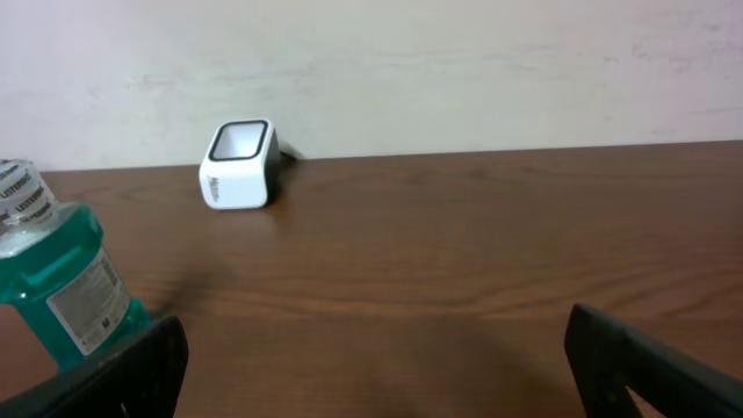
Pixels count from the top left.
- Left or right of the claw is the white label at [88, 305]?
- left
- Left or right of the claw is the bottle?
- left
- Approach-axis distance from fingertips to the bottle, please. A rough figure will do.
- 0.13 m
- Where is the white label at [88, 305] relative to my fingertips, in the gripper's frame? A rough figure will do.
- left: 0.20 m, then down: 0.10 m, then forward: 0.14 m
